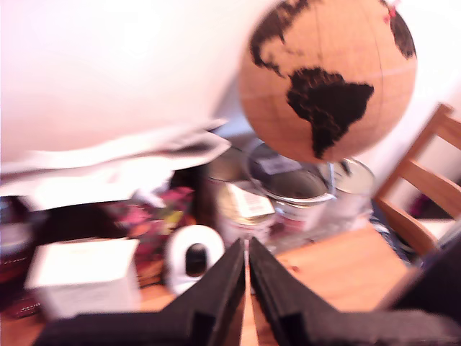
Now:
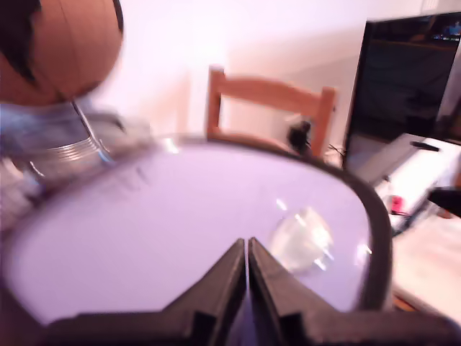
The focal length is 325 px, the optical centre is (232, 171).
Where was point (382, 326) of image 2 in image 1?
on the gripper
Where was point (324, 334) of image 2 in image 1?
on the gripper
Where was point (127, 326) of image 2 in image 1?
on the gripper
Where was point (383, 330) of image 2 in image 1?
on the gripper
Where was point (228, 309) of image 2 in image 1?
on the gripper
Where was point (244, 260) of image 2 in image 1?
on the gripper
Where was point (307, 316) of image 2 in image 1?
on the gripper
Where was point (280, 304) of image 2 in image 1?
on the gripper
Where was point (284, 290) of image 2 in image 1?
on the gripper
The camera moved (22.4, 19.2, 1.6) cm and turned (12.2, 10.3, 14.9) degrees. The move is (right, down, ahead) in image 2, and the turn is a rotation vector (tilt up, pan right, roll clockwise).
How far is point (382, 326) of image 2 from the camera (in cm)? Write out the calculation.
In image 1: it moves with the camera, so can't triangulate
Depth ≈ 5.3 cm
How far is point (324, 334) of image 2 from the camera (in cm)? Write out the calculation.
In image 1: it moves with the camera, so can't triangulate
Depth ≈ 5.2 cm
